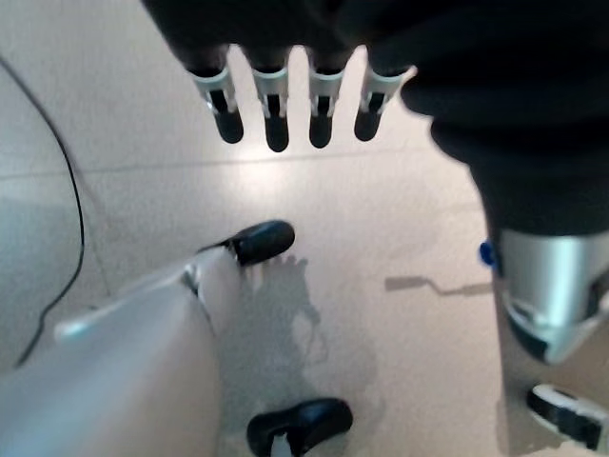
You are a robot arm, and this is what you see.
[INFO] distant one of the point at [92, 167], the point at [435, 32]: point at [92, 167]
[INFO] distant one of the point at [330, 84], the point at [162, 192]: point at [162, 192]
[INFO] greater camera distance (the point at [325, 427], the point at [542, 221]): point at [325, 427]
